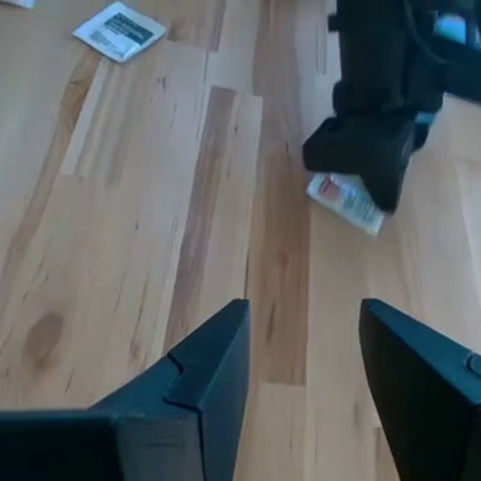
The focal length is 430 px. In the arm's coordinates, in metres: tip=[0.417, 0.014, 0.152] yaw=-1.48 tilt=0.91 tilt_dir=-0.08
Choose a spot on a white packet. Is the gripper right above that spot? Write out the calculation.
White packet: pixel (118, 32)
Spot straight below the gripper: (222, 414)
Error right in the image ≈ -0.106 m
Error up in the image ≈ 0.285 m
Image right, in the arm's axes = (cos(yaw), sin(yaw)) = (cos(-1.48), sin(-1.48)) = (0.091, -0.996)
Image up, in the arm's axes = (-sin(yaw), cos(yaw)) = (0.996, 0.091)
Move = error right × image right + error up × image up = -0.106 × (0.091, -0.996) + 0.285 × (0.996, 0.091) = (0.274, 0.132) m
Goal = tip + move = (0.417, 0.014) + (0.274, 0.132) = (0.691, 0.146) m
Length of the move = √(0.274² + 0.132²) = 0.304 m
Lined up (within 0.02 m)? 0.304 ≥ 0.02, so no
